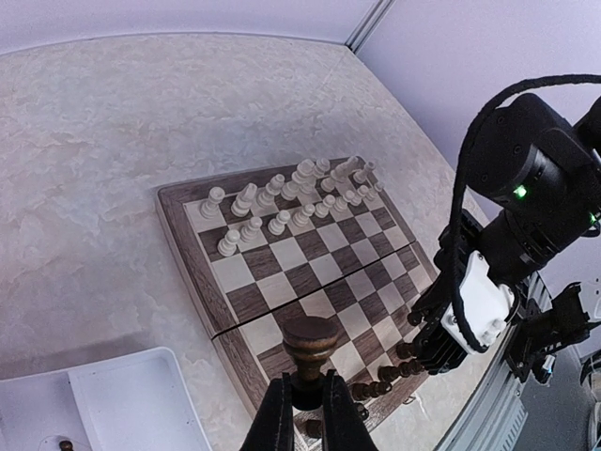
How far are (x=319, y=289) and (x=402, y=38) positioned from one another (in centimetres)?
70.2

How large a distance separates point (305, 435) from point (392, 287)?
0.190 m

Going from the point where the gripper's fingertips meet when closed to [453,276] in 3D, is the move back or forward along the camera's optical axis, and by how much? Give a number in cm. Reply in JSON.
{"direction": "forward", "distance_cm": 7.5}

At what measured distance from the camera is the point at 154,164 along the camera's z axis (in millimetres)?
329

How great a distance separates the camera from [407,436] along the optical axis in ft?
0.973

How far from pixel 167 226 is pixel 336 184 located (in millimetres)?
210

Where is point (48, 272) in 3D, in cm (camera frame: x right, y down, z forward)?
(-21.6, 4.0, 22.4)

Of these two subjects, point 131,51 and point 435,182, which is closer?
point 131,51

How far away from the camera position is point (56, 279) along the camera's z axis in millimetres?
226

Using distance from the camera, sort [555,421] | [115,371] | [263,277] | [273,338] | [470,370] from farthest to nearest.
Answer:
[555,421]
[470,370]
[263,277]
[273,338]
[115,371]

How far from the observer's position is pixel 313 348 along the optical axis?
0.084 meters

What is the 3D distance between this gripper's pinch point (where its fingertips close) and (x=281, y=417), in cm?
2.5

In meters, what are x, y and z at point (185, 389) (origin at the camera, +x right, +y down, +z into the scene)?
(-0.085, 0.120, 0.214)

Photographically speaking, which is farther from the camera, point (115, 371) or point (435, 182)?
point (435, 182)

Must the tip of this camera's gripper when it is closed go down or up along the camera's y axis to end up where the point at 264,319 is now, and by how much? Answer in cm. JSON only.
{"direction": "down", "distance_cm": 2.9}

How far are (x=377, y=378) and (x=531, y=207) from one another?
211mm

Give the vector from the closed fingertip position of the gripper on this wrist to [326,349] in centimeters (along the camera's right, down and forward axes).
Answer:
(0.5, -1.8, -0.9)

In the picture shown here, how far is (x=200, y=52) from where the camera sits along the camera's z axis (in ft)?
1.538

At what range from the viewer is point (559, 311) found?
413 mm

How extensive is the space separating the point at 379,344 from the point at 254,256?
0.152m

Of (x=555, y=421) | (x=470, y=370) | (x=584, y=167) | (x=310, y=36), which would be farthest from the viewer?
(x=310, y=36)

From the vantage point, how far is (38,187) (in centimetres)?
25.1

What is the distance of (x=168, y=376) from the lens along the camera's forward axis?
0.233m

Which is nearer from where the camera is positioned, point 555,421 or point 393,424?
point 393,424

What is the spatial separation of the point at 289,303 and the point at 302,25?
2.090 ft

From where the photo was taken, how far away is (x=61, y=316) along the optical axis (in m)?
0.214

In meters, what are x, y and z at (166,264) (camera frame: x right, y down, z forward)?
(-0.122, 0.035, 0.283)
